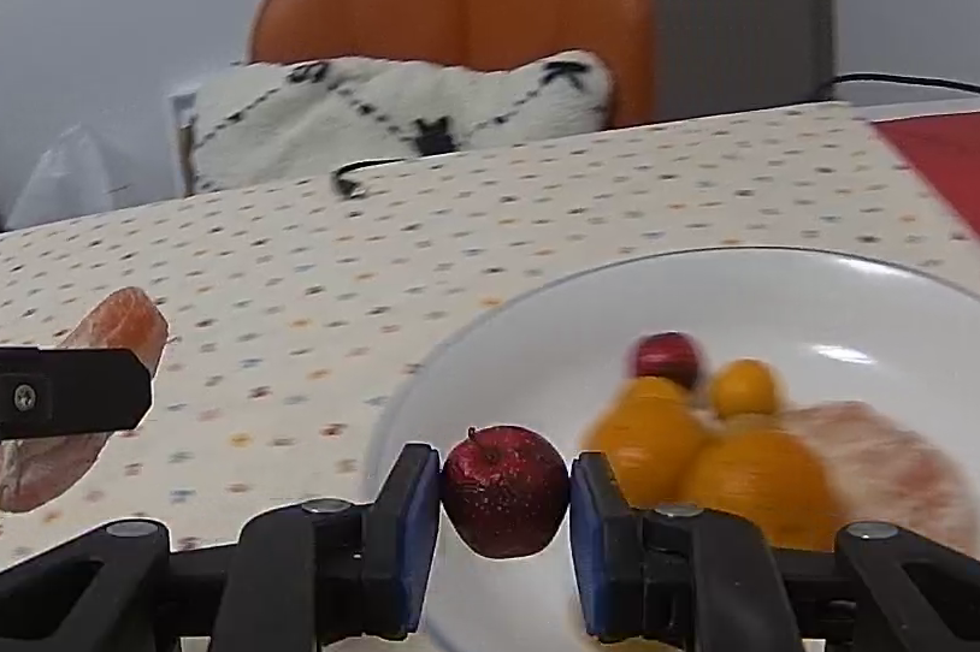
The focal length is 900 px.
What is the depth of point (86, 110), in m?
1.743
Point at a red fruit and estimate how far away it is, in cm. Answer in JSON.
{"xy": [508, 487], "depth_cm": 12.2}
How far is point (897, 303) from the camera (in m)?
0.285
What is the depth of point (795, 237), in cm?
40.8
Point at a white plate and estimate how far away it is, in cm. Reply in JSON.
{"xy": [943, 362], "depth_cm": 26.3}
